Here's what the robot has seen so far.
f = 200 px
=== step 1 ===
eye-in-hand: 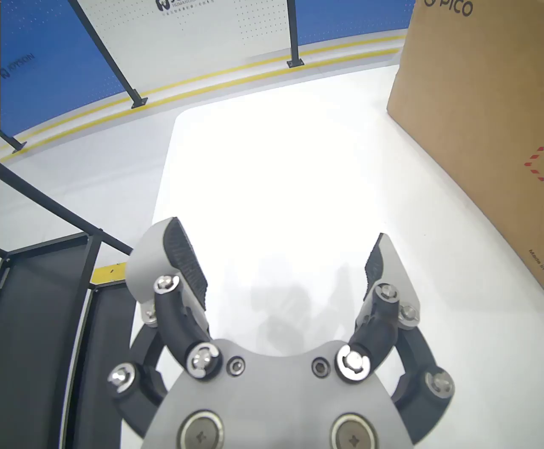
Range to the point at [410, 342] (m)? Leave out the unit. 0.076
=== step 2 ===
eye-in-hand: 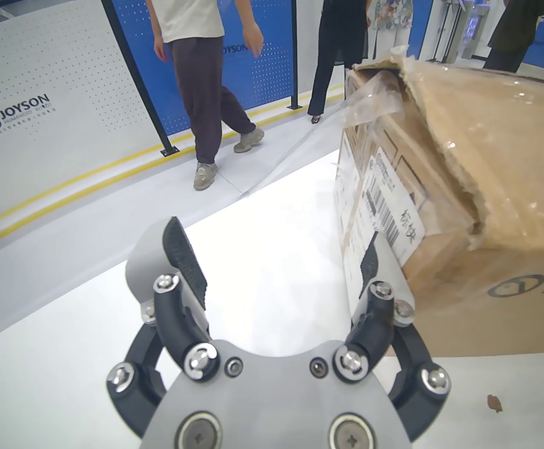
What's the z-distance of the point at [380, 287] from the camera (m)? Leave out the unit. 0.085
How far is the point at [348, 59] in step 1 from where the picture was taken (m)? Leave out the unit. 1.580
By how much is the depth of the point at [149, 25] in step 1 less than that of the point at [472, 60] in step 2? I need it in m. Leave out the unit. 1.957
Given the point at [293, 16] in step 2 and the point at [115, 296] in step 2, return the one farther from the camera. point at [293, 16] in step 2
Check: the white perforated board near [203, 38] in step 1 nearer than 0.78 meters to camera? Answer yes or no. No.
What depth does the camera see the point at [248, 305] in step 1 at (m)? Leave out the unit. 0.191
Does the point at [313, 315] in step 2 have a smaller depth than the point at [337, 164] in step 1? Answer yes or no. Yes.
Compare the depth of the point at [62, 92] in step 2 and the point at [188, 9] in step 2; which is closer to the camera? point at [188, 9] in step 2
